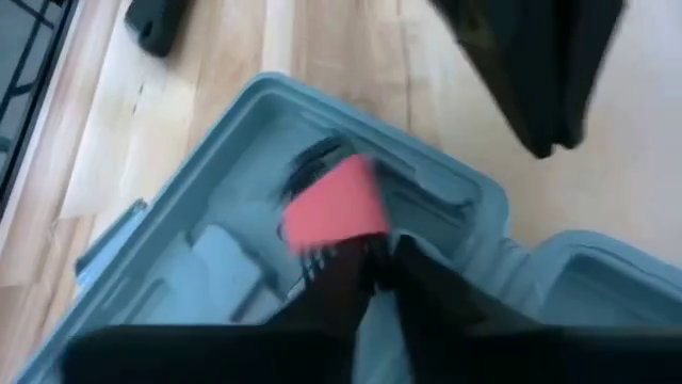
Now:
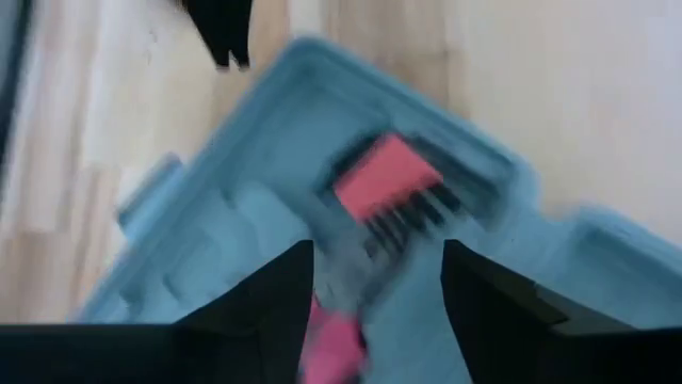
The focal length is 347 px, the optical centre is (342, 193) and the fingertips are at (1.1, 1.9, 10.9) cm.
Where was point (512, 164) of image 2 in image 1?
[478, 186]
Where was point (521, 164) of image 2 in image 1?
[489, 186]
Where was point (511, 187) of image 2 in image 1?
[477, 210]
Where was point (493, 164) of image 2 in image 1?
[458, 187]
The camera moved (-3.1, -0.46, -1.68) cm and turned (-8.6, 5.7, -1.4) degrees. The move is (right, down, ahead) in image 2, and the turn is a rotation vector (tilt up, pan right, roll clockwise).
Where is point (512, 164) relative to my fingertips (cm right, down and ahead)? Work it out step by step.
Same point in image 1: (478, 186)
Lens distortion: small
Corrected for the turn = (478, 186) rotated by (8.6, -5.7, 1.4) degrees = (442, 137)
Disparity in x = 442 - 512 = -70 px
Pixels from centre = 442 - 342 = 100 px
Depth = (focal length × move right - pixels from centre × move ahead) / disparity = (347 × (-3.1) - 100 × (-1.68)) / (-70) = (-1075.7 - (-168)) / (-70) = -907.7 / (-70) = 13.0 cm
Right of the camera = (x - centre x) × depth / focal length = (512 - 342) × 13.0 / 347 = 6.4 cm
Down from the camera = (y - centre y) × depth / focal length = (164 - 193) × 13.0 / 347 = -1.1 cm
Offset = (right, down, depth) - fingertips = (6.4, -1.1, 13.0) - (1.1, 1.9, 10.9) = (5.3, -3.0, 2.1) cm
Between the fingers? no
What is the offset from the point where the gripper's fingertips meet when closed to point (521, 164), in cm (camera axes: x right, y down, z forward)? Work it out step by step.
Same point in image 1: (489, 186)
Lens distortion: small
Corrected for the turn = (489, 186) rotated by (8.6, -5.7, 1.4) degrees = (452, 138)
Disparity in x = 452 - 521 = -69 px
Pixels from centre = 452 - 342 = 110 px
Depth = (focal length × move right - pixels from centre × move ahead) / disparity = (347 × (-3.1) - 110 × (-1.68)) / (-69) = (-1075.7 - (-184.8)) / (-69) = -890.9 / (-69) = 12.9 cm
Right of the camera = (x - centre x) × depth / focal length = (521 - 342) × 12.9 / 347 = 6.7 cm
Down from the camera = (y - centre y) × depth / focal length = (164 - 193) × 12.9 / 347 = -1.1 cm
Offset = (right, down, depth) - fingertips = (6.7, -1.1, 12.9) - (1.1, 1.9, 10.9) = (5.6, -3.0, 2.0) cm
Between the fingers? no
